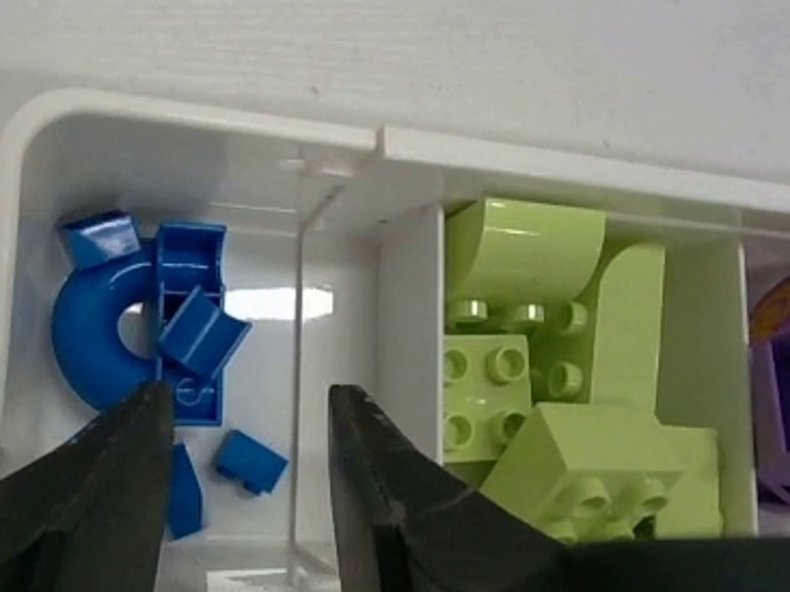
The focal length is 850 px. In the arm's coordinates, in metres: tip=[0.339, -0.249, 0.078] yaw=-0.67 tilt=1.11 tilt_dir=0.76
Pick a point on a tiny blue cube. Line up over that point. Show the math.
Tiny blue cube: at (249, 461)
Spot straight below the gripper: (211, 421)
Offset right in the image ≈ 0.012 m
Offset up in the image ≈ -0.008 m
Image right, in the arm's axes = (cos(yaw), sin(yaw)) = (cos(-0.67), sin(-0.67)) = (0.784, -0.621)
Image up, in the arm's axes = (-sin(yaw), cos(yaw)) = (0.621, 0.784)
Move = offset right * image right + offset up * image up = 0.012 * (0.784, -0.621) + (-0.008) * (0.621, 0.784) = (0.004, -0.014) m
New position = tip + move = (0.339, -0.249) + (0.004, -0.014) = (0.343, -0.263) m
Distance to move = sqrt(0.004^2 + (-0.014)^2) = 0.015 m
Already lined up (within 0.02 m)? 0.015 < 0.02, so yes
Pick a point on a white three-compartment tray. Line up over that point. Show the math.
White three-compartment tray: at (329, 210)
Spot straight below the gripper: (211, 421)
Offset right in the image ≈ 0.027 m
Offset up in the image ≈ 0.052 m
Image right, in the arm's axes = (cos(yaw), sin(yaw)) = (cos(-0.67), sin(-0.67)) = (0.784, -0.621)
Image up, in the arm's axes = (-sin(yaw), cos(yaw)) = (0.621, 0.784)
Move = offset right * image right + offset up * image up = 0.027 * (0.784, -0.621) + 0.052 * (0.621, 0.784) = (0.053, 0.024) m
New position = tip + move = (0.339, -0.249) + (0.053, 0.024) = (0.392, -0.225) m
Distance to move = sqrt(0.053^2 + 0.024^2) = 0.058 m
Already lined up (within 0.02 m)? 0.058 >= 0.02, so no
